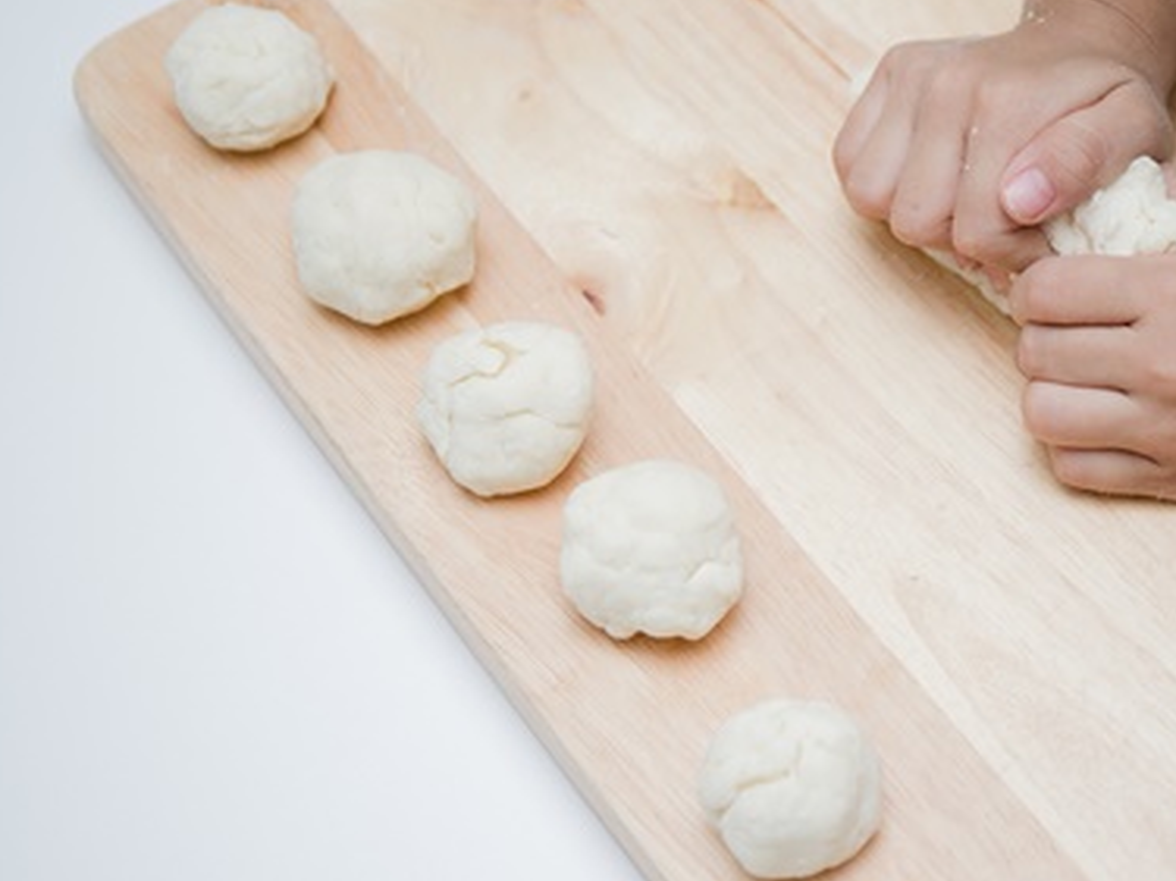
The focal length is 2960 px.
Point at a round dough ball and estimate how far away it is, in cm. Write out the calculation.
Position in the image: (381, 233)
Edge pixels: (293, 236), (475, 230)
Size in the image = sqrt((475 - 293)^2 + (236 - 230)^2) = 182 px
True size: about 3.8 cm
Distance from the camera = focal length * true size / size in the image = 2960 * 3.8 / 182 = 61.8 cm
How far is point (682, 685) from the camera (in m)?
0.595
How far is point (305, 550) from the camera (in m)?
0.628
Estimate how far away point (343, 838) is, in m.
0.599
